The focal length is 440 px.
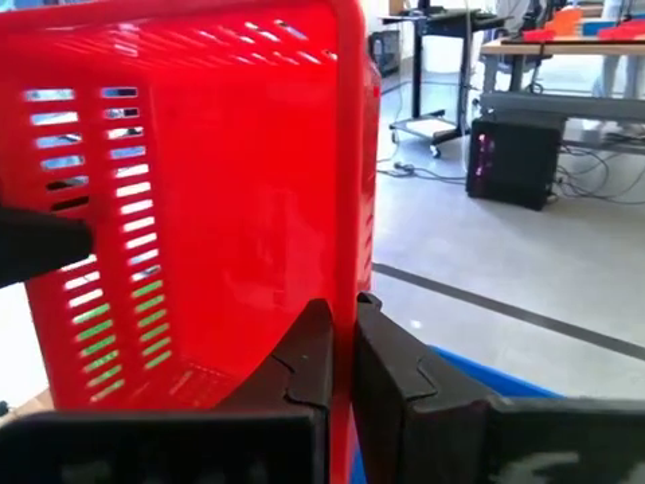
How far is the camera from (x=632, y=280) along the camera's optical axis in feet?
6.64

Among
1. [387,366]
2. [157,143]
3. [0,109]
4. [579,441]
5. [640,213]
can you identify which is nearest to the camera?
[579,441]

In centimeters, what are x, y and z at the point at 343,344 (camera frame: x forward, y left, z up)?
(9.2, -0.4, -2.2)

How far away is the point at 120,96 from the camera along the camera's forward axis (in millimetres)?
170

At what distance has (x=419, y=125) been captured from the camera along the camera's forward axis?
372.0 centimetres

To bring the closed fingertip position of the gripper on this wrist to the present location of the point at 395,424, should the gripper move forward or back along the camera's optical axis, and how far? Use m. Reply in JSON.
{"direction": "back", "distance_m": 0.045}

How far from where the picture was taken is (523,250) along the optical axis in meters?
2.29

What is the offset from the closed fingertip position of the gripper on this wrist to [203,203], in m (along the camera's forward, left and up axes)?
(0.079, 0.057, 0.036)

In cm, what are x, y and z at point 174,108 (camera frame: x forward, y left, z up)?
(18.0, 6.2, 5.6)

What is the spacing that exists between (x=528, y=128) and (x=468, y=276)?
101.0cm

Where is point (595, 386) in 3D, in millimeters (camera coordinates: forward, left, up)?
(1549, -944, -501)

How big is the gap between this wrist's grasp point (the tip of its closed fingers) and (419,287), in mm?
2039

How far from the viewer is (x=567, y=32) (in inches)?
92.79

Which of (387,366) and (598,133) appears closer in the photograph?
(387,366)

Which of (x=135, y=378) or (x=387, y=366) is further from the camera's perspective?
(x=135, y=378)

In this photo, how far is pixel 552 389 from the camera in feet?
5.08

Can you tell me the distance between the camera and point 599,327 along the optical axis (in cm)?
178.5

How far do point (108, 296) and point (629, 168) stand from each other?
139.69 inches

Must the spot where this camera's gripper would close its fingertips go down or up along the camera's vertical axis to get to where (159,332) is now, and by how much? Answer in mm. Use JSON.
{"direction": "down", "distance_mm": 23}

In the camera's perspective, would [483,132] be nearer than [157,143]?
No

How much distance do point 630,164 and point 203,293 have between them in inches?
141.40

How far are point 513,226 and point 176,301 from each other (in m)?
2.56

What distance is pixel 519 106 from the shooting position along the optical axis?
264.2 centimetres

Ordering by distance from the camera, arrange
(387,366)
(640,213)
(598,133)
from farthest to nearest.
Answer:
(598,133)
(640,213)
(387,366)

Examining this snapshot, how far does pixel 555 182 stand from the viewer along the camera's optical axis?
2.86m

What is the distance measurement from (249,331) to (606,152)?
3.66 metres

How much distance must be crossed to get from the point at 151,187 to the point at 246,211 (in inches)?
1.79
